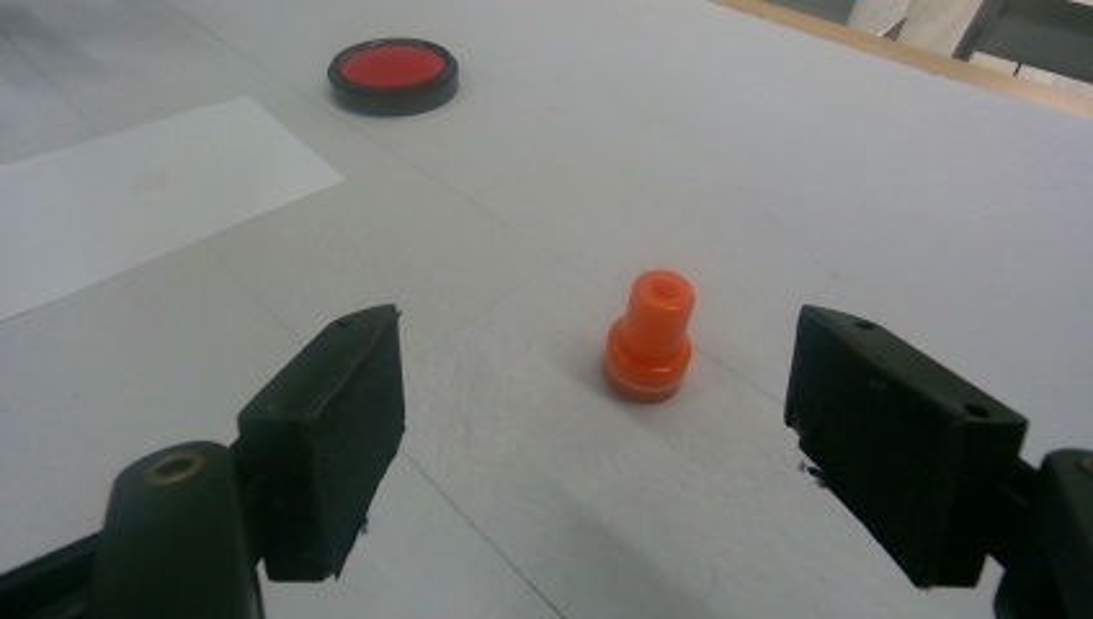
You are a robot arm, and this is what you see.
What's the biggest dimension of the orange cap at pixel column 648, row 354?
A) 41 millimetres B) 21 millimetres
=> A)
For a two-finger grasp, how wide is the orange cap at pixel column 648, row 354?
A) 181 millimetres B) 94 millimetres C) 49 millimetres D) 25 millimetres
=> D)
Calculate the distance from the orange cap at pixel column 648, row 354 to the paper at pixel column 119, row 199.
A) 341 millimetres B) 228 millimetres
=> B)
